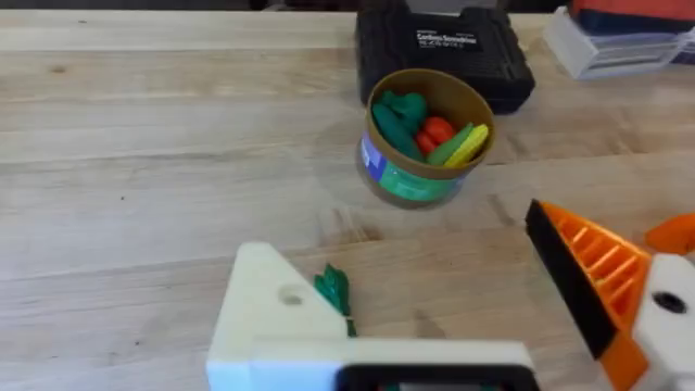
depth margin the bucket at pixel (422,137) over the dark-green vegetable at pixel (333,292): 6.8 cm
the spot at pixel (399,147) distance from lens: 40.7 cm
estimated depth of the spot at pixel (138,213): 42.5 cm
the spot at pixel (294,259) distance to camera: 42.1 cm
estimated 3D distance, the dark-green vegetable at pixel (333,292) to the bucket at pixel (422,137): 20.1 cm
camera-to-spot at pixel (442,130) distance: 44.8 cm
